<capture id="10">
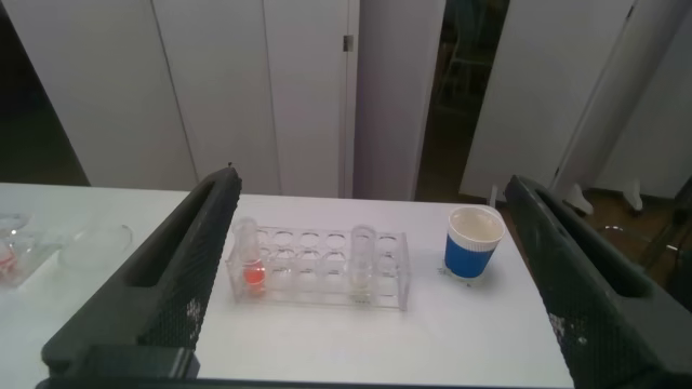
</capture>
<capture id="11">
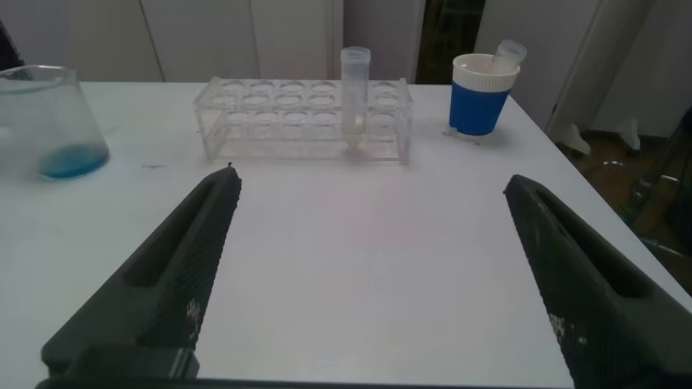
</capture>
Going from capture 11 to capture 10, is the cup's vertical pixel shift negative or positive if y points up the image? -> negative
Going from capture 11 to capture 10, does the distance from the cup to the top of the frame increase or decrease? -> increase
